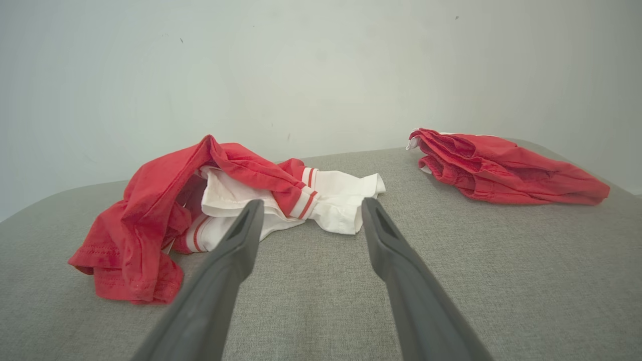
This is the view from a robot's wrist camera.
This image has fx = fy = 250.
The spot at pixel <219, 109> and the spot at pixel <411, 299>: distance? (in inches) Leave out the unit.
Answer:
25
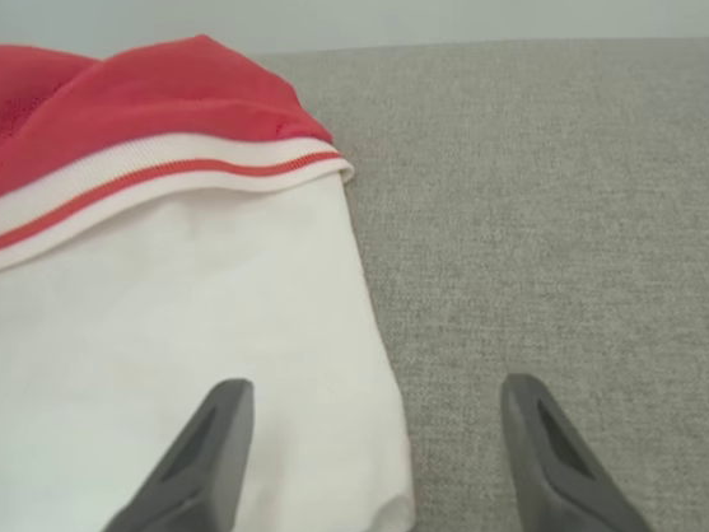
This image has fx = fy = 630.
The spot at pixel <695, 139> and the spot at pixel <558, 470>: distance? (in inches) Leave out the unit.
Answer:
6
